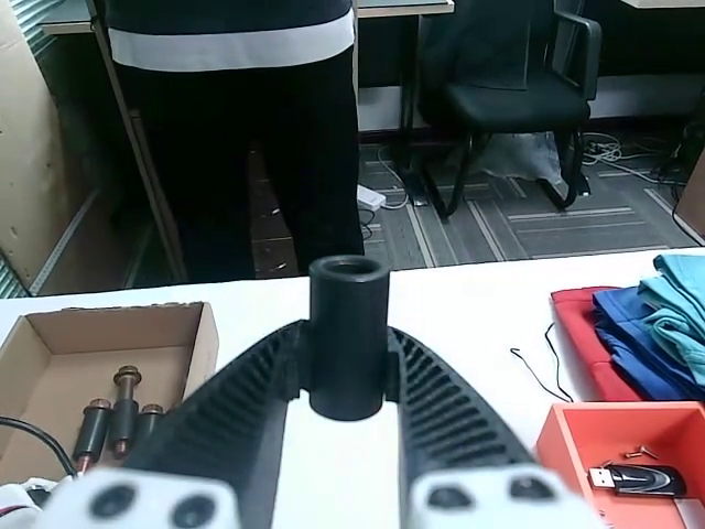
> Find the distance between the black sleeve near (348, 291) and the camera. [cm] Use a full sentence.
The estimated depth of the black sleeve near (348, 291) from the camera is 12.9 cm.
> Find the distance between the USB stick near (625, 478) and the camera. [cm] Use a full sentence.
The estimated depth of the USB stick near (625, 478) from the camera is 32.9 cm.
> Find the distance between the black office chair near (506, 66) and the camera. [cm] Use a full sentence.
The estimated depth of the black office chair near (506, 66) from the camera is 161.6 cm.
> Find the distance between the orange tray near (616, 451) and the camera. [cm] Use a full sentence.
The estimated depth of the orange tray near (616, 451) from the camera is 35.3 cm.
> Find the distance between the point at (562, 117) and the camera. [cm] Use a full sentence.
The estimated depth of the point at (562, 117) from the camera is 147.7 cm.
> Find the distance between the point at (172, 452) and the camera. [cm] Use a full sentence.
The estimated depth of the point at (172, 452) from the camera is 8.7 cm.
